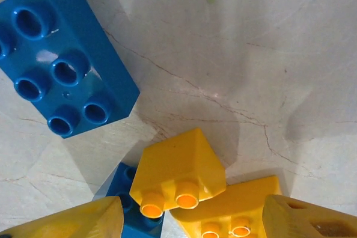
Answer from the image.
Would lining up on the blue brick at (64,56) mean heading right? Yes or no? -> No.
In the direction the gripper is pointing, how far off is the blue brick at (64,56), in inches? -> About 0.2 inches.
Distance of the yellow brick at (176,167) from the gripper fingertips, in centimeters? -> About 1.7 centimeters.
